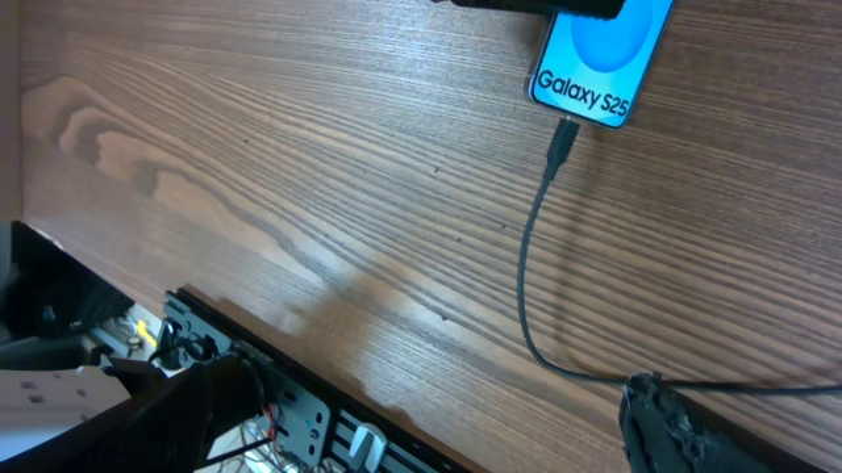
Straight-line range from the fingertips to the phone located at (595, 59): 20 centimetres.
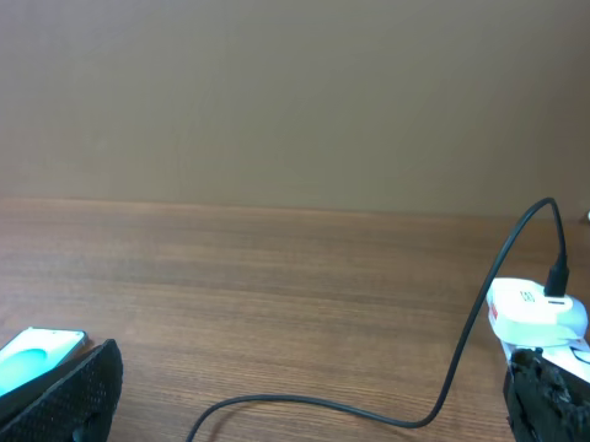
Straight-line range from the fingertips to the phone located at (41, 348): 37 centimetres.
